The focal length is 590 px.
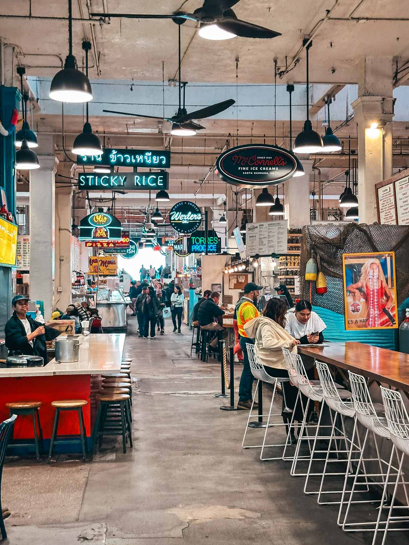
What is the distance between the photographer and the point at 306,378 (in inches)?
223

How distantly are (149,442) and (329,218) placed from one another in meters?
23.6

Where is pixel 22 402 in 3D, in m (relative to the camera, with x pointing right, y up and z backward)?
(-1.88, -1.35, -6.13)

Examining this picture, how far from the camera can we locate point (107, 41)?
842cm

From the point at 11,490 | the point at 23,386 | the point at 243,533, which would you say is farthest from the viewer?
the point at 23,386

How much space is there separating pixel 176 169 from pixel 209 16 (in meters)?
15.5

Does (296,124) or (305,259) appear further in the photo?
(296,124)

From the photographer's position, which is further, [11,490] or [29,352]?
[29,352]

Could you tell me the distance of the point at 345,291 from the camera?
7397 millimetres

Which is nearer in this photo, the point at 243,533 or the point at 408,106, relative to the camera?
the point at 243,533

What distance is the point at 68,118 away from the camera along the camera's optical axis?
42.4ft

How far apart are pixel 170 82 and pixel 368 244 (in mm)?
4768

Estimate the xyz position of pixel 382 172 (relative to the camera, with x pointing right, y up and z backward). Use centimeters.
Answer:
(269, 151, -895)

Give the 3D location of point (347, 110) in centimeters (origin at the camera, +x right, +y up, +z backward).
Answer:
(311, 352, -1284)

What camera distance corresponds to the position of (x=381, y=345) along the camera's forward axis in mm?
7466

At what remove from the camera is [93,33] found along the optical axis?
8.11 meters

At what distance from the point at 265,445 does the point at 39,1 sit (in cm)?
597

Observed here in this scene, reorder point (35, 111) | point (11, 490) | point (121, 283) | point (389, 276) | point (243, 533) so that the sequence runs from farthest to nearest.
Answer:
point (121, 283) > point (35, 111) > point (389, 276) > point (11, 490) > point (243, 533)

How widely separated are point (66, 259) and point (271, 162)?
34.0 feet

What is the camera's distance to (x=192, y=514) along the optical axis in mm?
4638

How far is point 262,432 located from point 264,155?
12.6 ft

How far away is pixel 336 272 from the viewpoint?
746 centimetres

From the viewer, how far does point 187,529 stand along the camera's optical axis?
171 inches
